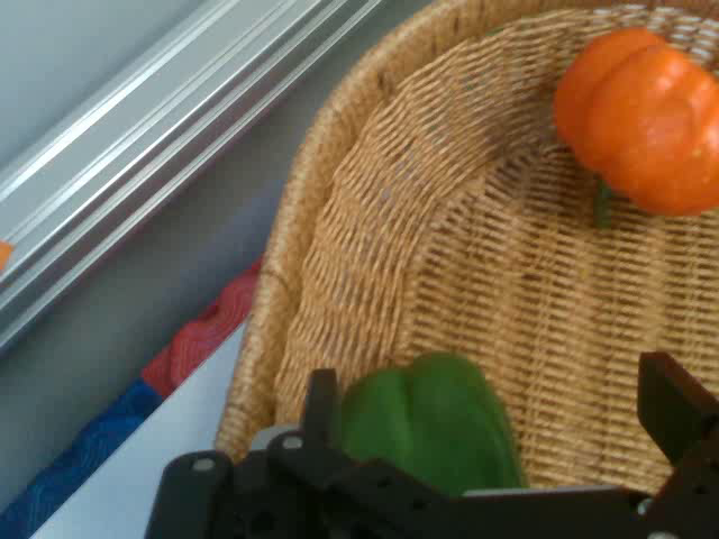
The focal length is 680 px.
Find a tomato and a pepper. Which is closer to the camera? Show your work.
Tomato: at (646, 118), depth ≈ 24.7 cm
Pepper: at (439, 421), depth ≈ 22.0 cm
Depths: 22.0 < 24.7
Closer: pepper
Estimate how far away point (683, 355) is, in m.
0.279
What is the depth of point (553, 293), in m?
0.294
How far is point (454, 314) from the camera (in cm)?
29.2
